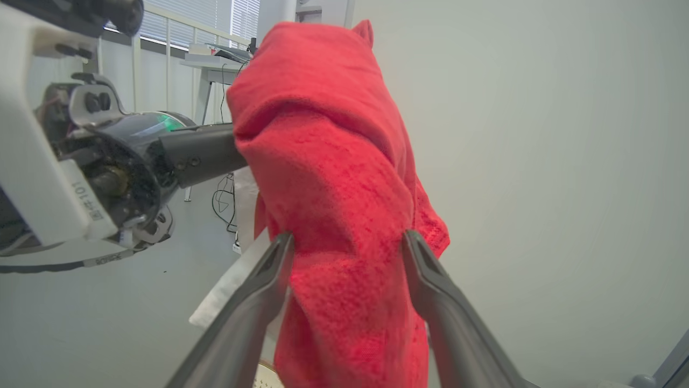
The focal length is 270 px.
Estimate depth: point (262, 318). Measure in inches. Answer in JSON. -> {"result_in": 3}
depth check: point (516, 321) vs point (194, 33), which is farther
Answer in JSON. -> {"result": "point (194, 33)"}
So how far away from us is point (563, 75) in this picture (inches)? Answer in JSON. -> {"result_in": 21}
Check: point (414, 52) nearer than 10in to camera? Answer in JSON. -> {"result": false}
What's the range from the camera to point (285, 186) (inches)? Answer in JSON. -> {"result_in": 4}
Estimate the distance that separates point (414, 52) and point (462, 127). Measure in inches. Answer in JSON. -> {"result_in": 9}
Less than 60in between the lens and point (462, 127)? Answer in JSON. -> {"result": true}
